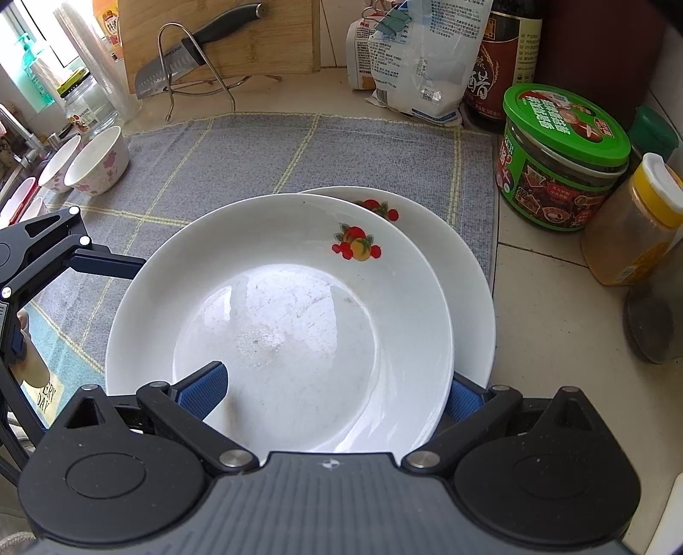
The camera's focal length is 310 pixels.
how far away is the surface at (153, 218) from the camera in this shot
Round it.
about 0.29 m
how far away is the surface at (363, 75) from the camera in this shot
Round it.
about 0.29 m
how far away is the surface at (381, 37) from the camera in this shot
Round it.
about 0.22 m
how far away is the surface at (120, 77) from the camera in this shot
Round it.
about 0.36 m
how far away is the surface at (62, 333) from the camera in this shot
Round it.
about 0.26 m
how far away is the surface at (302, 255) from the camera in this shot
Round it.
about 0.17 m
